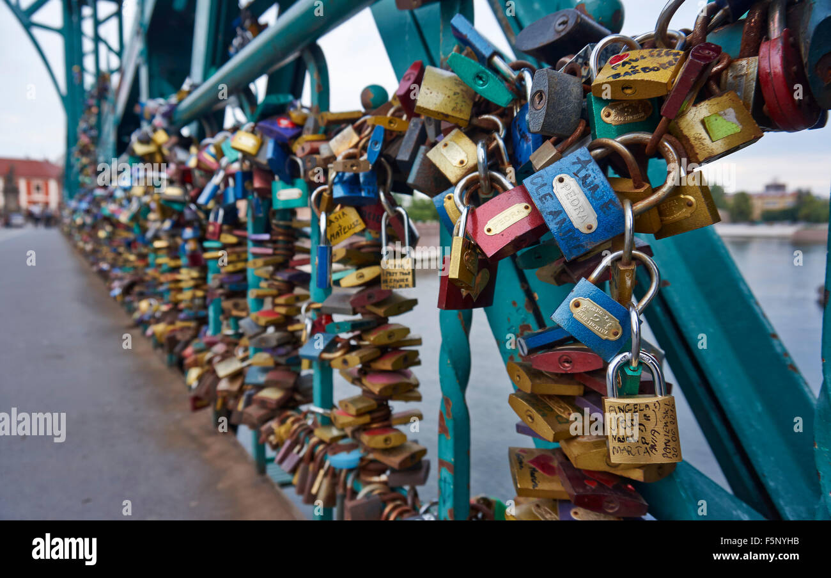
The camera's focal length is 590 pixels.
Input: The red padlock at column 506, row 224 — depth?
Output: 393 mm
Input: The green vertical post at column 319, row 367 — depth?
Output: 926 mm
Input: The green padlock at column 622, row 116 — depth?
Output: 394 mm
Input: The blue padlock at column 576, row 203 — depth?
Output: 368 mm
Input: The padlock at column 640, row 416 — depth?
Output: 357 mm
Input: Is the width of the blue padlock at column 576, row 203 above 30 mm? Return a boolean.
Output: true
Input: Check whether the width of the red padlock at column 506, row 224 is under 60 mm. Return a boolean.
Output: true
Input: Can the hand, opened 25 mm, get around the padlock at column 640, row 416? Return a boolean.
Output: false
